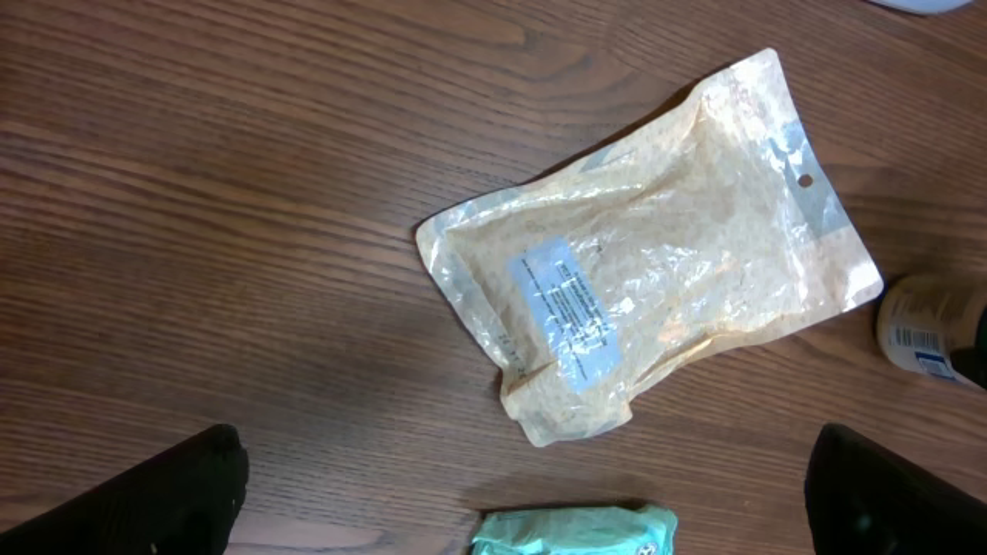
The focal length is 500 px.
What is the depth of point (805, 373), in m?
0.326
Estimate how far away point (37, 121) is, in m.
0.226
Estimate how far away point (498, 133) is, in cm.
27.2
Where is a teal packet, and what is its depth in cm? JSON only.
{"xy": [597, 531], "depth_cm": 27.5}
